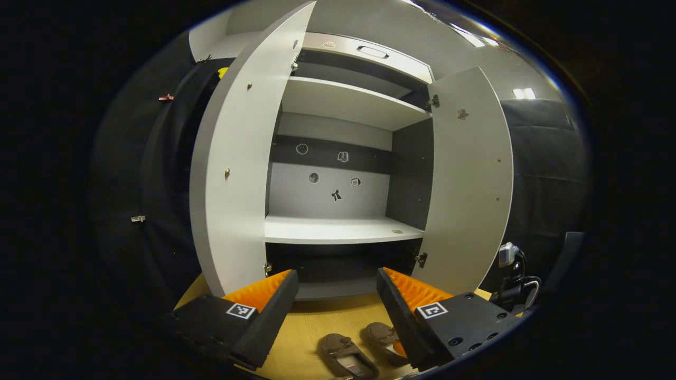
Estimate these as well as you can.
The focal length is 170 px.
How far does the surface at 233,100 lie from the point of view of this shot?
9.5 cm
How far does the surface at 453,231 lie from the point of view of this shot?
35.8 cm
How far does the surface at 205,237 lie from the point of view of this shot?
8.6 cm
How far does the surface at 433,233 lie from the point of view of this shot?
42.4 cm
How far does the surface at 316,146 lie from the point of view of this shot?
63.1 cm
